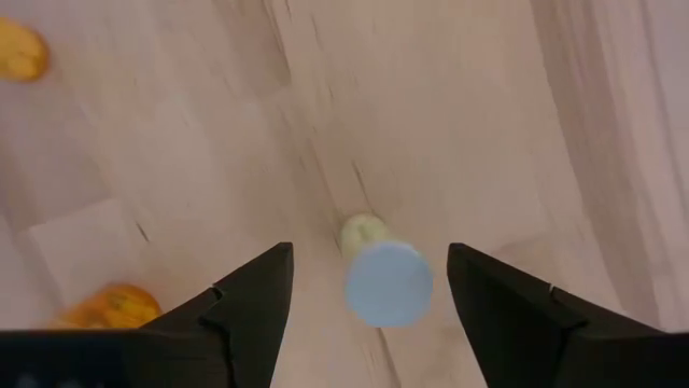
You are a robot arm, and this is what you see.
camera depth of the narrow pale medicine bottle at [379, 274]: 102 mm
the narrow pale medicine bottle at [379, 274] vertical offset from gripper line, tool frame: 1 mm down
